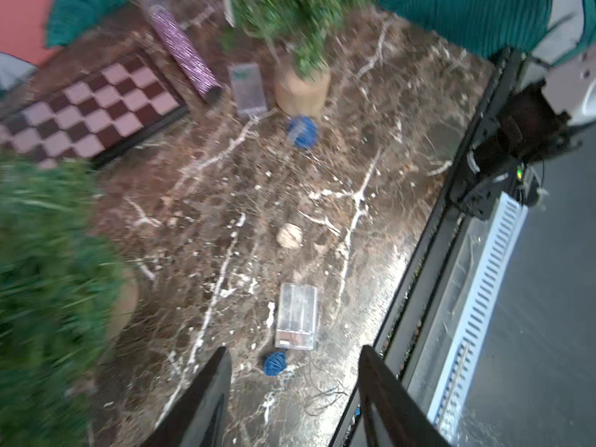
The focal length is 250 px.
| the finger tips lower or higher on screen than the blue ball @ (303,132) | lower |
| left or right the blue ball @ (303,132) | right |
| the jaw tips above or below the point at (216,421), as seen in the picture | above |
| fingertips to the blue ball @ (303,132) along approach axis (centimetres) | 39.3 |
